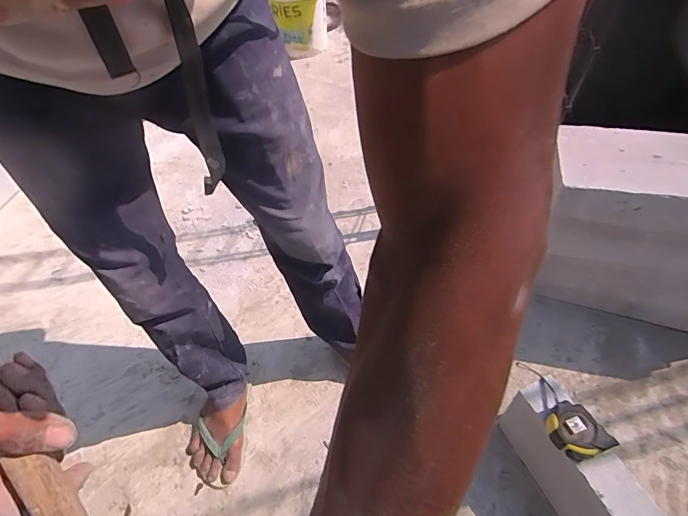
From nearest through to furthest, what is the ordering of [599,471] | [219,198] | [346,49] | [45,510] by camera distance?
1. [45,510]
2. [599,471]
3. [219,198]
4. [346,49]

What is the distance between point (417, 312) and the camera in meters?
0.17

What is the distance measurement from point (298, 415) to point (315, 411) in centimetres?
3.9

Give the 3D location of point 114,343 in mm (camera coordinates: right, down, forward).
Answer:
(-580, 217, 1078)

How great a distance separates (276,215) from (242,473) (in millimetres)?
597

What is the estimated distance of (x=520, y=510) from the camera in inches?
32.38

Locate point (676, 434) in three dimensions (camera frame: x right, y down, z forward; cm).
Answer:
(68.6, 36.3, 87.6)

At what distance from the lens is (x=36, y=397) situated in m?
0.32

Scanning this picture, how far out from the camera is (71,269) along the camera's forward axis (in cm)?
130.0

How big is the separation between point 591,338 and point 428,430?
1.03 meters

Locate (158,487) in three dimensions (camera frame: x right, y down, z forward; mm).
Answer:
(-384, 474, 881)

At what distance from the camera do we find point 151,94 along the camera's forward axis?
497 millimetres

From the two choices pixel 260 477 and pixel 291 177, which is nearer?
pixel 291 177

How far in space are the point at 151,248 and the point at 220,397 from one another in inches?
17.01

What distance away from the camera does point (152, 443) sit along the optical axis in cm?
93.3

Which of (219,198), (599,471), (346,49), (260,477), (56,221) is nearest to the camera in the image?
(56,221)

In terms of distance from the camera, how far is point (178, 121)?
1.708 ft

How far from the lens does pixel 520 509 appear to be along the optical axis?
2.704ft

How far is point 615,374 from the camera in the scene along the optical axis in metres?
0.96

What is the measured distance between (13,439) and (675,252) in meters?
1.05

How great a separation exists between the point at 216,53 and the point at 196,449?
0.79 m

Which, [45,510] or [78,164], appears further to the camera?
[78,164]

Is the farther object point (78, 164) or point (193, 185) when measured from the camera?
point (193, 185)
